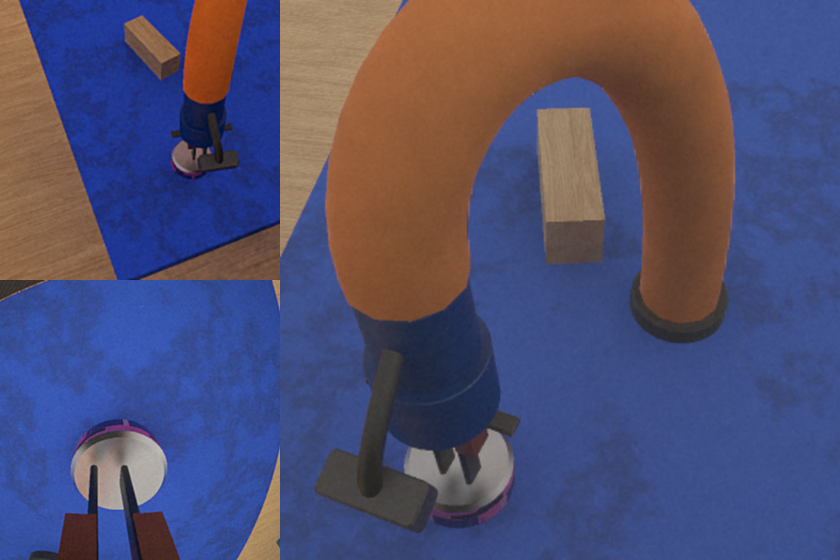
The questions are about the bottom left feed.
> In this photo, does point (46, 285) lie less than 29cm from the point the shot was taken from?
yes
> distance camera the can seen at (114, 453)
It's roughly 14.4cm from the lens.
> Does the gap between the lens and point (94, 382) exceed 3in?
yes
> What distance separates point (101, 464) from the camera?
I'd say 14.5cm.
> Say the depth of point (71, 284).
It's roughly 12.5cm from the lens.
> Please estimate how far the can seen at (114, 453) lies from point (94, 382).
approx 6.3cm
